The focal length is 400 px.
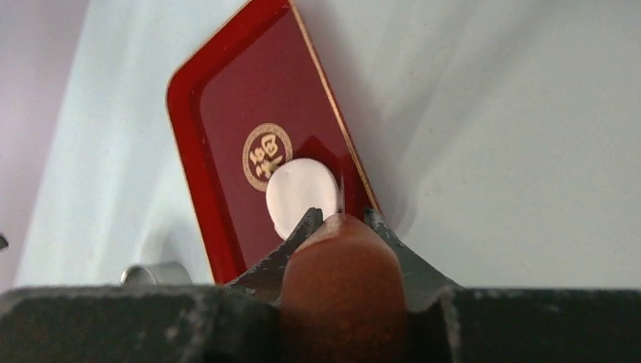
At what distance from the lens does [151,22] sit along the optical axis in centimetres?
44.2

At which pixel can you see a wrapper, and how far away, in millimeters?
[298, 188], 308 millimeters

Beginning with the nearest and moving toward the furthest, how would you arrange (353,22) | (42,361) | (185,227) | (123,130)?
(42,361) → (353,22) → (185,227) → (123,130)

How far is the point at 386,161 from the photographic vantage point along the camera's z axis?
27.4cm

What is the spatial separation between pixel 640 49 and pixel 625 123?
0.127 feet

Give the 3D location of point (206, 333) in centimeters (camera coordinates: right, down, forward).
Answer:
(-0.9, 1.2, 3.3)

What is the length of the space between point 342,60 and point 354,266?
0.843ft

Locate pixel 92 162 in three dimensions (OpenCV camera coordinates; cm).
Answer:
(-28.1, -2.3, 50.5)

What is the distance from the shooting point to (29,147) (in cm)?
61.6

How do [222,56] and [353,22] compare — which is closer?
[353,22]

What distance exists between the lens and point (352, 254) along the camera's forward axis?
63 millimetres

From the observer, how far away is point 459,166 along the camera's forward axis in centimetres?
24.4

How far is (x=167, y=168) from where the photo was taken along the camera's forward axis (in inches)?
16.44

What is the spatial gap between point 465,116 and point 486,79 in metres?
0.026

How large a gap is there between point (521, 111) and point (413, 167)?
0.074 meters

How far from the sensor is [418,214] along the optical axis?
0.259 m

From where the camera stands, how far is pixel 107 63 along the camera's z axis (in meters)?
0.493

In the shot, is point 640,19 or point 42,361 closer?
point 42,361
